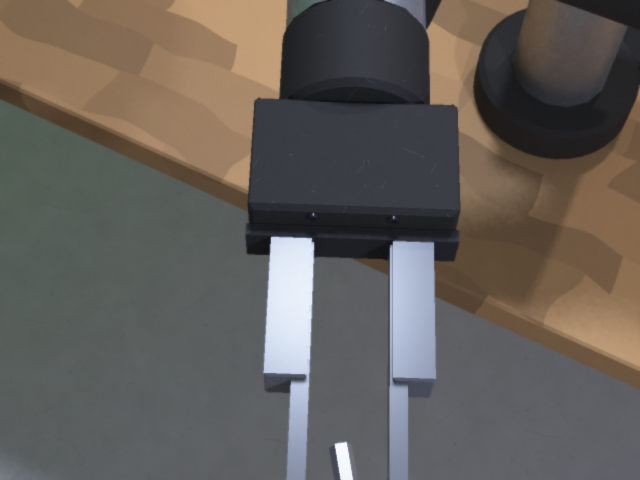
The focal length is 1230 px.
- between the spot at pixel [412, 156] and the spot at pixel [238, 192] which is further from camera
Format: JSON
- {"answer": "spot at pixel [238, 192]"}
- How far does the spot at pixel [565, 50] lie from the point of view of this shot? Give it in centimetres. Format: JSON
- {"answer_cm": 78.8}
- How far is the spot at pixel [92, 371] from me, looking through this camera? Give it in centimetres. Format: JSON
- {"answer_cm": 144.5}
